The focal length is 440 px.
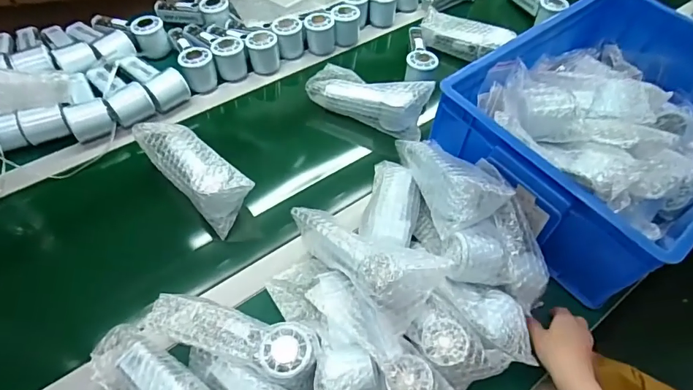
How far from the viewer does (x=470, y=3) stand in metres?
0.979

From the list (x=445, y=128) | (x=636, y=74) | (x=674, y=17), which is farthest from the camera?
(x=636, y=74)

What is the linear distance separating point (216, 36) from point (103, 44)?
0.637ft

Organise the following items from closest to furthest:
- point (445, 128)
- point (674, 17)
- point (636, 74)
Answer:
point (445, 128)
point (674, 17)
point (636, 74)

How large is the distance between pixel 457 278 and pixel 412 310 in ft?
0.308

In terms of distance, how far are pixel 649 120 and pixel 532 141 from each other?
0.164 metres

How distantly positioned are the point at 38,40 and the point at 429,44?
0.728 m

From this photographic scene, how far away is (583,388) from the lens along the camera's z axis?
1.424 feet

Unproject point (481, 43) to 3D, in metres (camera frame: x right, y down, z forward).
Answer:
(0.265, -0.298, 0.857)

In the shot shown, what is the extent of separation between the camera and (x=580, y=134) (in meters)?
0.531

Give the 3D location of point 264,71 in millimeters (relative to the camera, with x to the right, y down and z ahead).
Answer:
(-152, -230, 815)

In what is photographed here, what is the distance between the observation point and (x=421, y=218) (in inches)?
25.01

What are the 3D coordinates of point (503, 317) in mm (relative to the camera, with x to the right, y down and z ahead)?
(182, 142, 506)

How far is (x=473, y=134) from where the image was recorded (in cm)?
59.5

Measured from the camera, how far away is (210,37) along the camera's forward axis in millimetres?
803

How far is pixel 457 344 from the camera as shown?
485mm

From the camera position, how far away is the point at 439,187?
58.0 cm

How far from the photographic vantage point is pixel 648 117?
569 mm

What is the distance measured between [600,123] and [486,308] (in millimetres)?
279

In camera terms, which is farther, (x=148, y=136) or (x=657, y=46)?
(x=657, y=46)

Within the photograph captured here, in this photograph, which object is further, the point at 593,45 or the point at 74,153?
the point at 593,45

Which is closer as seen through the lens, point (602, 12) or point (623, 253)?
point (623, 253)

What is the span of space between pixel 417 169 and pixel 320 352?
302 mm
